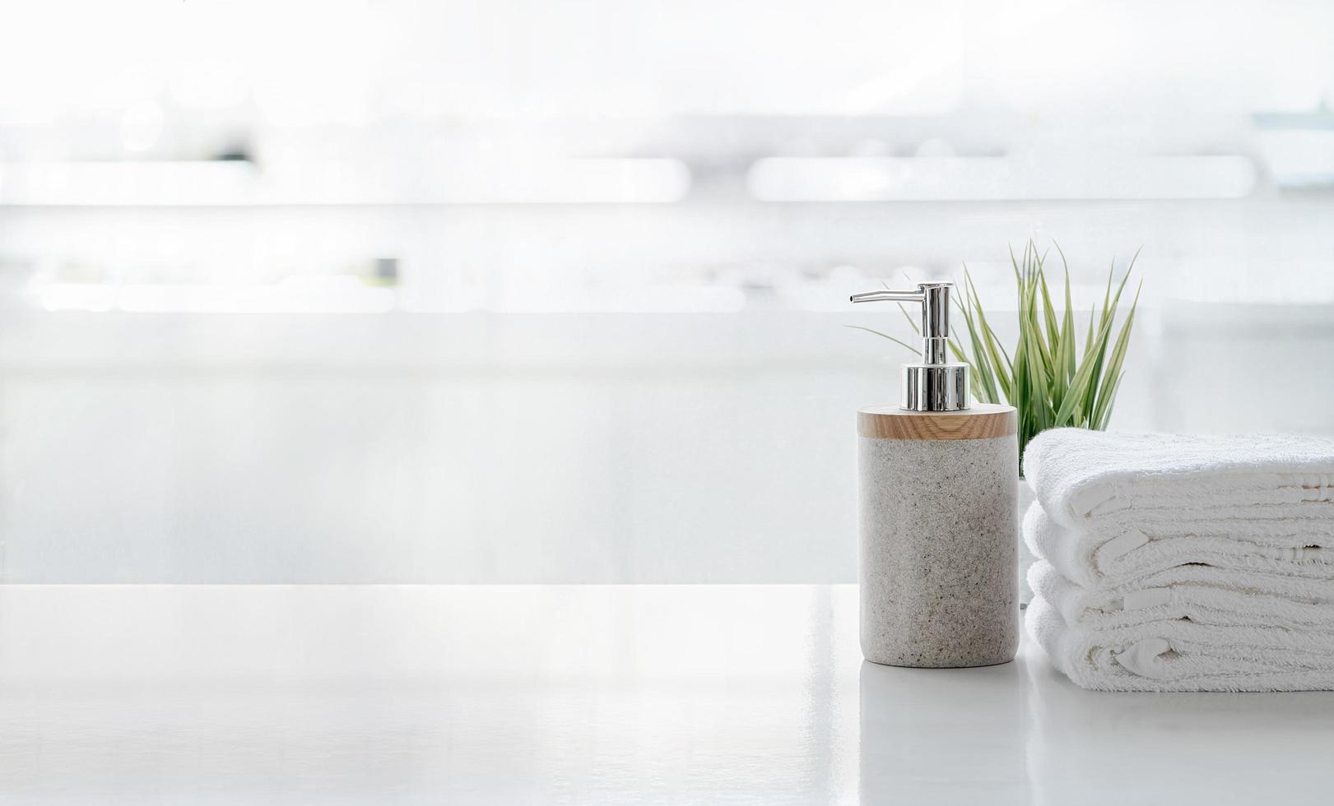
how long is the thing, the stone soap dispenser bottle at (938, 511)
(Unit: cm) Reply in plain English.
Answer:
Looks like 18.1 cm.
How wide does the green plant at (1045, 349) measure? (Unit: cm) Reply in plain English.
Answer:
The green plant at (1045, 349): about 15.3 cm.
Would you mind estimating how wide the stone soap dispenser bottle at (938, 511) is? (Unit: cm) Reply in plain English.
Answer:
My estimate is 7.3 cm.
Which of the green plant at (1045, 349) and the silver pump head at (936, 352) is at the greater distance from the camera? Reply in plain English.
Answer:
It would be the green plant.
